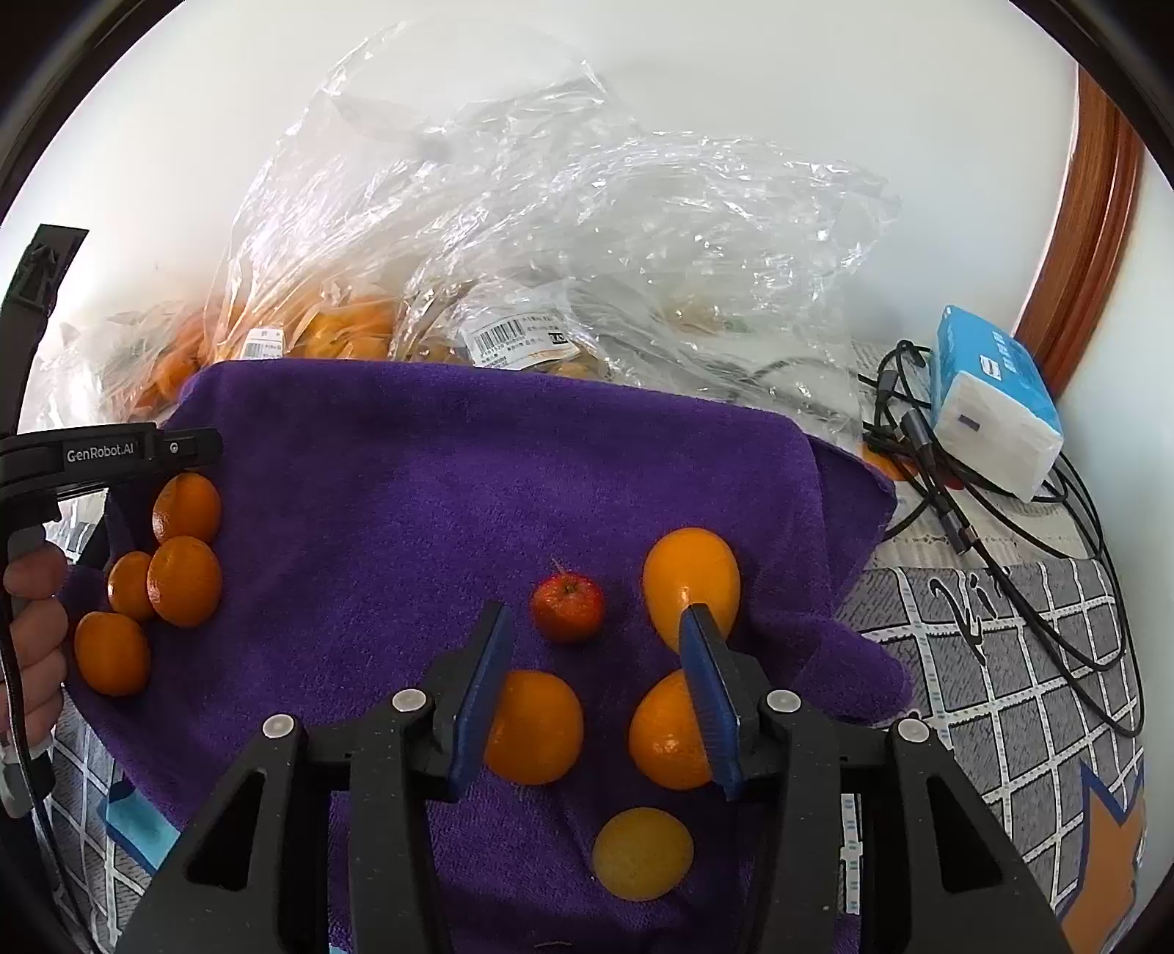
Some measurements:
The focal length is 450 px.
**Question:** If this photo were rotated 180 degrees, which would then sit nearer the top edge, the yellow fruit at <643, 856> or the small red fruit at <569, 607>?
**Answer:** the yellow fruit

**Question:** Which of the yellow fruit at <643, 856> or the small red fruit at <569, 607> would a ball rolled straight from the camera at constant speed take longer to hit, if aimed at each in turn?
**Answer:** the small red fruit

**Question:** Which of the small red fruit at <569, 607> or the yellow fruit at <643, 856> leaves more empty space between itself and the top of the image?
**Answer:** the yellow fruit

